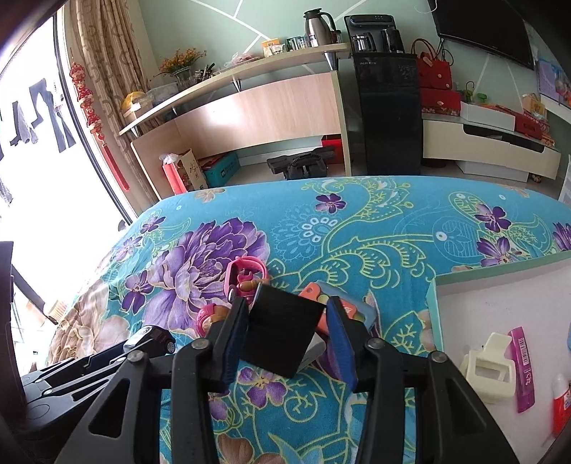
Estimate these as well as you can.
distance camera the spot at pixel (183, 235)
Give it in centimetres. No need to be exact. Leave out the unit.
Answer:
34
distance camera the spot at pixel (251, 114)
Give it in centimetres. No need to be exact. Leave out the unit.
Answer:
127
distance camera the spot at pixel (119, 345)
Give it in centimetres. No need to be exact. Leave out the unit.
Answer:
13
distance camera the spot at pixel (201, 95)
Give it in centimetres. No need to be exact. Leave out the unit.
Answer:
141
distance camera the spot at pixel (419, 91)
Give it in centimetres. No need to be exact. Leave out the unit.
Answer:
77
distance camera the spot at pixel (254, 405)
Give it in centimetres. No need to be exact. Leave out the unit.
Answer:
13
